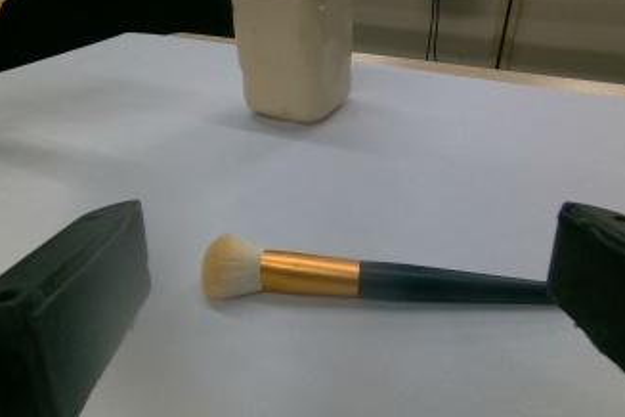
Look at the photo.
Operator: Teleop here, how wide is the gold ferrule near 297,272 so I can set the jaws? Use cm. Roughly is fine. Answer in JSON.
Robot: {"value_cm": 2}
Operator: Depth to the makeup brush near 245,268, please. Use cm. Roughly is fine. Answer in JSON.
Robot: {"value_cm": 19}
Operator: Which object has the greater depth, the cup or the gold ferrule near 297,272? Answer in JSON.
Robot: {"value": "cup"}
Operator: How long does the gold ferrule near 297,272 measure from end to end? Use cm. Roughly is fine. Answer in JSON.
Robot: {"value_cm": 5}
